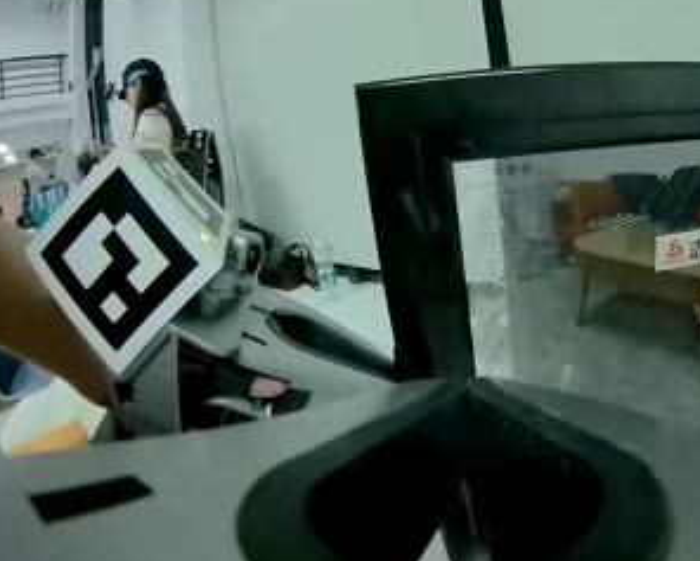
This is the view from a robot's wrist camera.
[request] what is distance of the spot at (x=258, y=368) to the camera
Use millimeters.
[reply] 177 millimeters
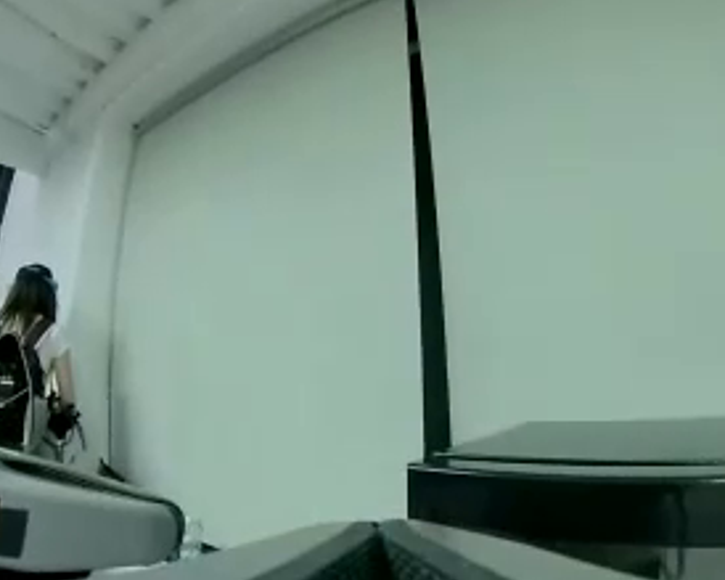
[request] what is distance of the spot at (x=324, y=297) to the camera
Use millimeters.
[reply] 1188 millimeters
